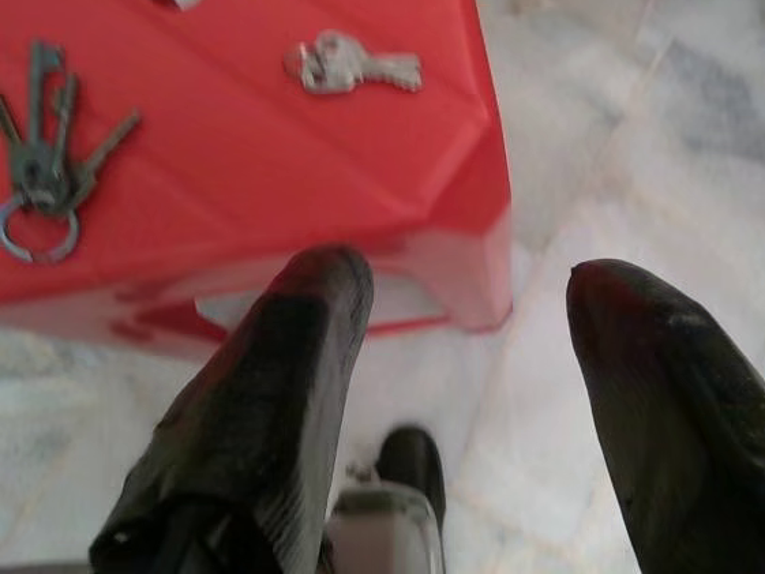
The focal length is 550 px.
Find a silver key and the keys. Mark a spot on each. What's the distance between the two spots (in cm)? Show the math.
Silver key: pixel (353, 63), depth ~ 23.0 cm
Keys: pixel (47, 167), depth ~ 22.8 cm
Difference across the image ~ 13.5 cm
Depth difference = 23.0 - 22.8 = 0.2 cm
Distance = sqrt(difference across the image**2 + depth difference**2) = sqrt(13.5**2 + 0.2**2) = 13.5 cm
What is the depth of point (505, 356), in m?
0.63
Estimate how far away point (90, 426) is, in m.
0.64
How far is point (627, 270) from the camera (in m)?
0.09
